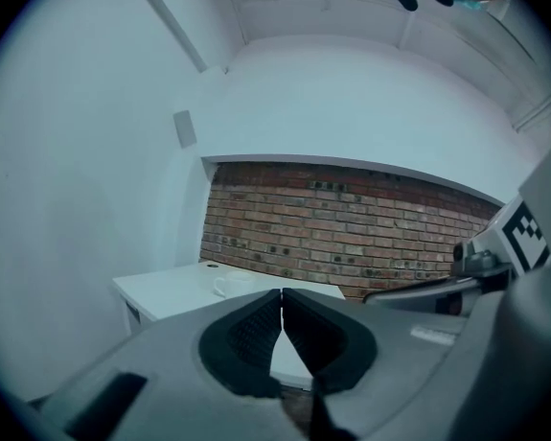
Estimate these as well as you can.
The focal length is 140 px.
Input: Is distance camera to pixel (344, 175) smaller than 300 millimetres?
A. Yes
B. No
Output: B.
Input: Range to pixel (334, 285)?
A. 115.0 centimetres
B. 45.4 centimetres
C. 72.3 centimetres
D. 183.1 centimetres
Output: C.
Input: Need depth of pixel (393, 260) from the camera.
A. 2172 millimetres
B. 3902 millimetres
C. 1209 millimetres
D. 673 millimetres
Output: D.
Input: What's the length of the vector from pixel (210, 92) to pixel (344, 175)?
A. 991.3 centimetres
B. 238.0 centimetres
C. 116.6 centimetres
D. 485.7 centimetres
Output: C.
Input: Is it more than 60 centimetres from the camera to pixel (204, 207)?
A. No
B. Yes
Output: B.
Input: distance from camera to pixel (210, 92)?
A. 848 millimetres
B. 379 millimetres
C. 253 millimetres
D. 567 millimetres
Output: A.
